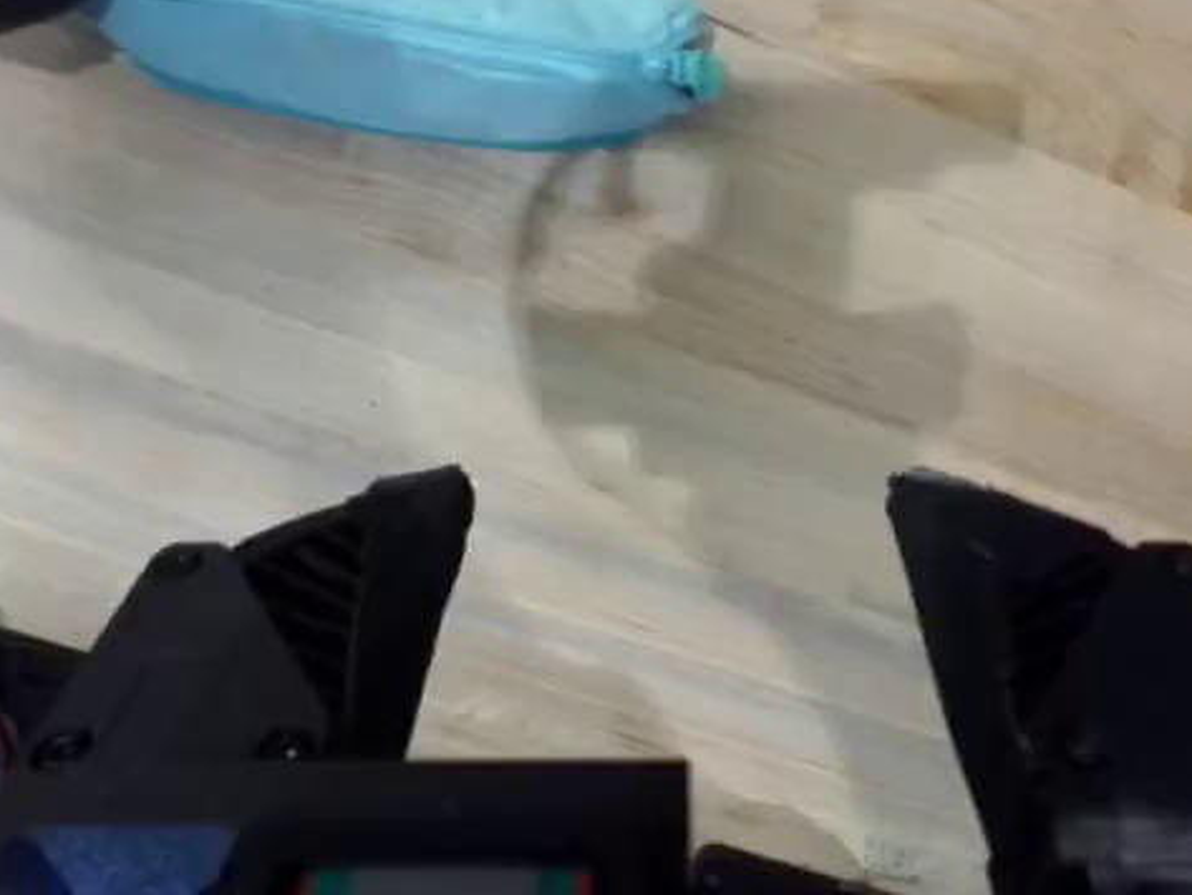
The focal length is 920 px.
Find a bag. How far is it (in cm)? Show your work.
Position in the image: (414, 49)
Opposite edges: (144, 69), (722, 69)
Apparent size = 722 - 144 = 578 px
Actual size ≈ 21.1 cm
Depth = focal length * actual size / apparent size = 920 * 21.1 / 578 = 33.6 cm
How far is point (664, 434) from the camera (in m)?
0.432
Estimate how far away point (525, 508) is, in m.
0.440
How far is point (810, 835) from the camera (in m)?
0.494
